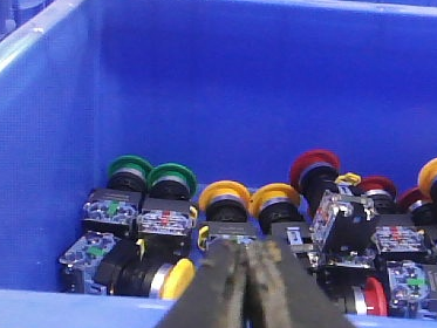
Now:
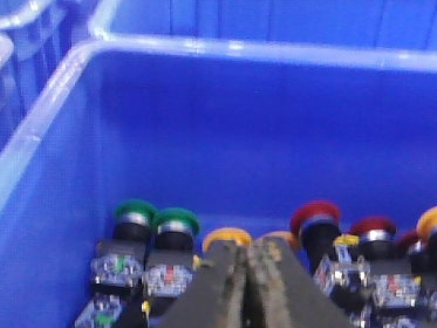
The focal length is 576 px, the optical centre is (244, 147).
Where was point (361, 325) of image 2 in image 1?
[364, 265]
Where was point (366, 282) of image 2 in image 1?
[369, 215]
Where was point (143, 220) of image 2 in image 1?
[138, 174]
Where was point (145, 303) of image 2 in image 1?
[140, 241]
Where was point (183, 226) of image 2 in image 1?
[179, 180]
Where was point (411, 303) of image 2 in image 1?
[416, 250]
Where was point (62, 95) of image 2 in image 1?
[65, 12]
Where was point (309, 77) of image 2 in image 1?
[310, 23]
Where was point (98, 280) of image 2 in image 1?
[91, 220]
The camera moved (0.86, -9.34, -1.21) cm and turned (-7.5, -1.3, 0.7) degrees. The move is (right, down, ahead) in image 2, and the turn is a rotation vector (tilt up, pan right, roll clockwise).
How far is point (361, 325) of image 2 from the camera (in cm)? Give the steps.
In image 1: (364, 265)
Lens distortion: small
With the camera's turn undone = (364, 265) rotated by (7.5, 1.3, -0.7) degrees = (376, 187)
Parallax in y = 187 - 325 = -138 px
Pixels from centre = 187 - 147 = 40 px
Depth = (focal length × move down - pixels from centre × move ahead) / parallax = (576 × (-9.34) - 40 × (-1.21)) / (-138) = (-5379.84 - (-48.4)) / (-138) = -5331.44 / (-138) = 38.6 cm
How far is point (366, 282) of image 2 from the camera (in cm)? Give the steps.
In image 1: (369, 215)
Lens distortion: small
With the camera's turn undone = (369, 215) rotated by (7.5, 1.3, -0.7) degrees = (382, 138)
Parallax in y = 138 - 282 = -144 px
Pixels from centre = 138 - 147 = -9 px
Depth = (focal length × move down - pixels from centre × move ahead) / parallax = (576 × (-9.34) - (-9) × (-1.21)) / (-144) = (-5379.84 - 10.89) / (-144) = -5390.73 / (-144) = 37.4 cm
